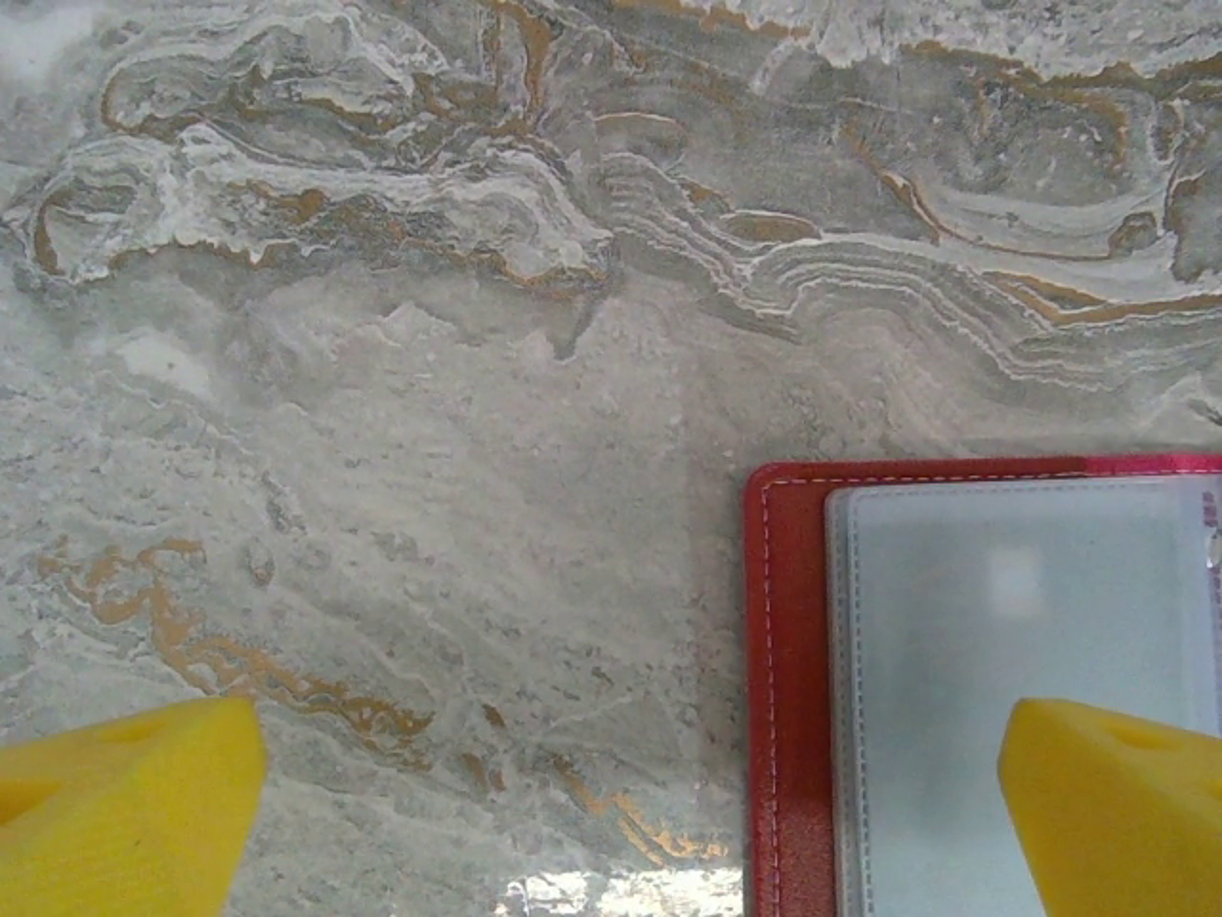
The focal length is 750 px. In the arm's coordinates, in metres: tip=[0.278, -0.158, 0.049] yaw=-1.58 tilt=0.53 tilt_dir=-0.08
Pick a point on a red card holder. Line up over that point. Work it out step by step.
Red card holder: at (787, 572)
Going straight down, the gripper lands at: (622, 682)
Error right in the picture ≈ 0.027 m
Error up in the picture ≈ 0.018 m
Picture right, in the arm's axes = (cos(yaw), sin(yaw)) = (cos(-1.58), sin(-1.58)) = (-0.009, -1.000)
Picture up, in the arm's axes = (-sin(yaw), cos(yaw)) = (1.000, -0.009)
Move = error right · picture right + error up · picture up = 0.027 · (-0.009, -1.000) + 0.018 · (1.000, -0.009) = (0.018, -0.027) m
Target = tip + move = (0.278, -0.158) + (0.018, -0.027) = (0.296, -0.185) m
Length of the move = √(0.018² + (-0.027)²) = 0.032 m
Lined up already (within 0.02 m)? 0.032 ≥ 0.02, so no
